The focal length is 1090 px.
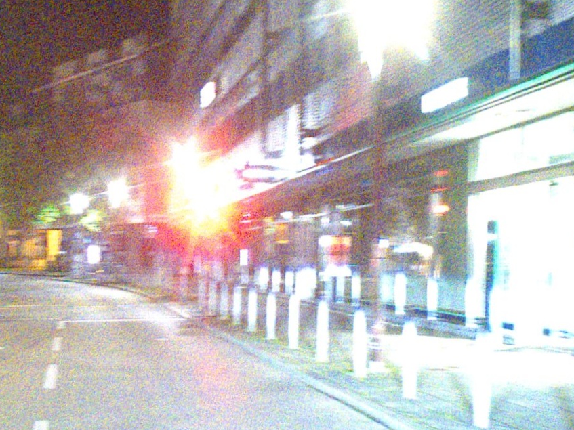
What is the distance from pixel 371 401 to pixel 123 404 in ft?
8.79

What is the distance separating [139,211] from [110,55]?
13.8 metres

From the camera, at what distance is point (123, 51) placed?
3069 inches

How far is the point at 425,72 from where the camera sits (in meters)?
18.2

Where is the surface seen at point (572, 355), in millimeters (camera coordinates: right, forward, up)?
(4062, 15349, -1912)

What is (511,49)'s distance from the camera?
47.8 ft

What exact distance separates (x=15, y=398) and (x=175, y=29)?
5258 centimetres

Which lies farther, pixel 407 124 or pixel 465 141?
pixel 465 141

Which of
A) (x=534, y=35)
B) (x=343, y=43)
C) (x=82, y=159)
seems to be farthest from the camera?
(x=82, y=159)

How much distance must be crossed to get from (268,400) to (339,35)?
15.8 m

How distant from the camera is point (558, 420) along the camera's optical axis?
9.37 m

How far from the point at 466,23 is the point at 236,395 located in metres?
7.21

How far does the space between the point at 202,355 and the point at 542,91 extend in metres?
6.70

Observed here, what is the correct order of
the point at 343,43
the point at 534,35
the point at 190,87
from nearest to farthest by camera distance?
the point at 534,35
the point at 343,43
the point at 190,87

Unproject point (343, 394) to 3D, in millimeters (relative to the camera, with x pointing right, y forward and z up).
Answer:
(609, 11609, -1826)

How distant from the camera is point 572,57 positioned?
12258 millimetres

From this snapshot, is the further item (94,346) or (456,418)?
(94,346)

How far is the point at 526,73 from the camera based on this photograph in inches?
532

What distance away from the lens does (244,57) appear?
3775 cm

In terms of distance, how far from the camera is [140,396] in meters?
12.2

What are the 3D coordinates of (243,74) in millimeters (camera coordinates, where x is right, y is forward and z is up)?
(-1469, 37675, 4560)

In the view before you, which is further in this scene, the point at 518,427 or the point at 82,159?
the point at 82,159

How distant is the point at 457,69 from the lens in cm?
1668
